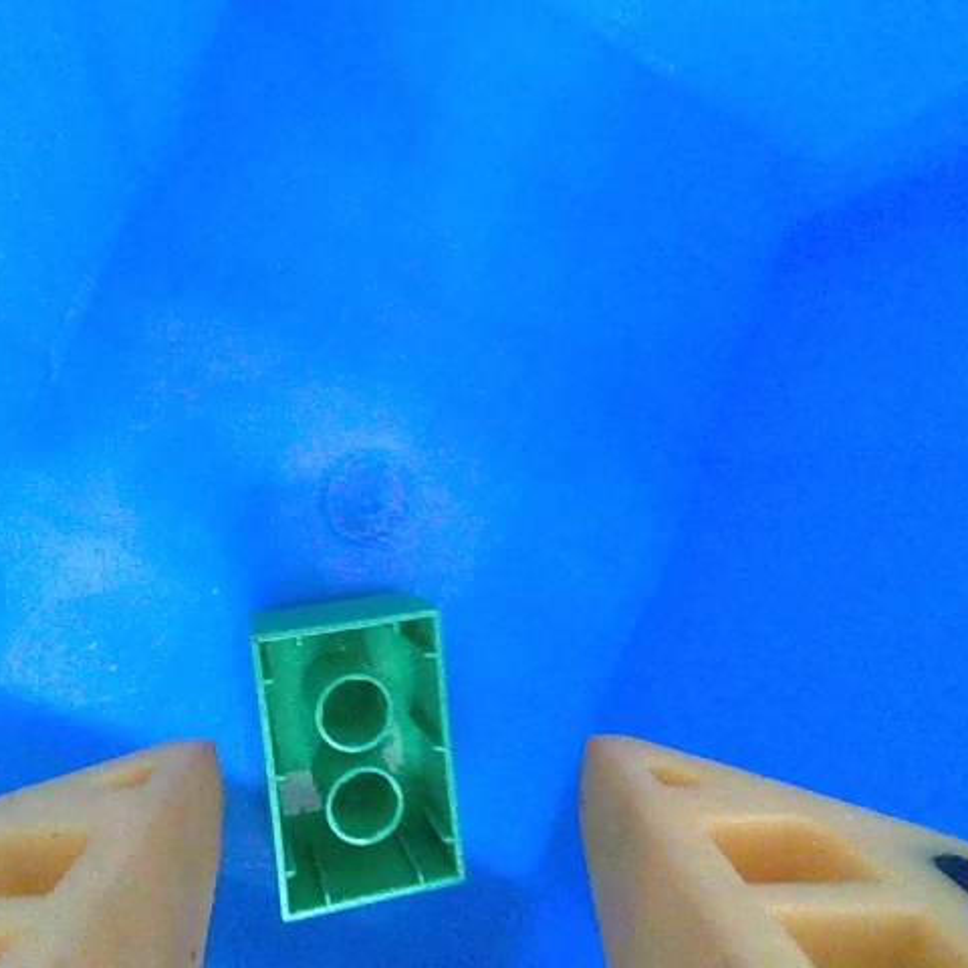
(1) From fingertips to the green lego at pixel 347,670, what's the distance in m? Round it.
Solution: 0.04
